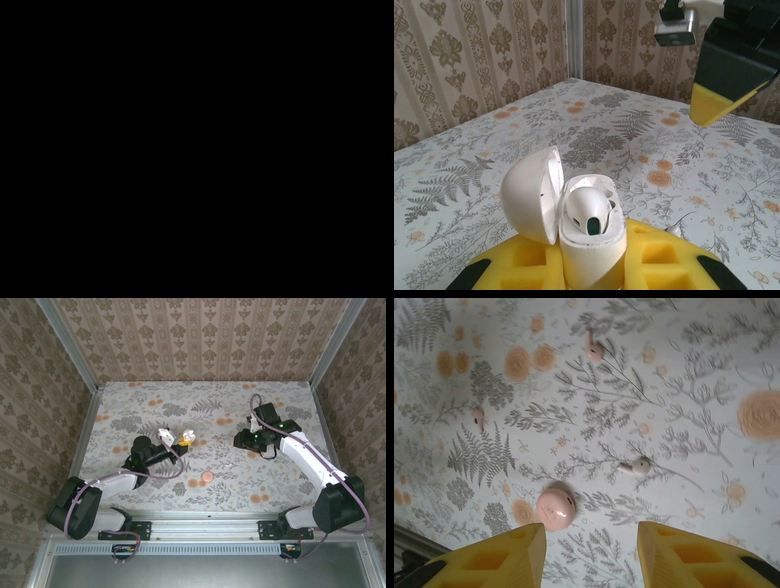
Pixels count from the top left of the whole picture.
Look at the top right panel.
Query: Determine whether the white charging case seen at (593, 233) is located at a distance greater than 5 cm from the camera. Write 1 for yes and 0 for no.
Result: 1
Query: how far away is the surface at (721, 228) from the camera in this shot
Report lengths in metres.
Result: 0.31 m.
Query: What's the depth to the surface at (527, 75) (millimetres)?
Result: 696 mm.
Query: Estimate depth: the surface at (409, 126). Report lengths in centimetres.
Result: 47 cm.
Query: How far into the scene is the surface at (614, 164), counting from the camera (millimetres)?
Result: 422 mm.
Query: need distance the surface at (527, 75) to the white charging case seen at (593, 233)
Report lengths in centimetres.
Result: 70 cm.
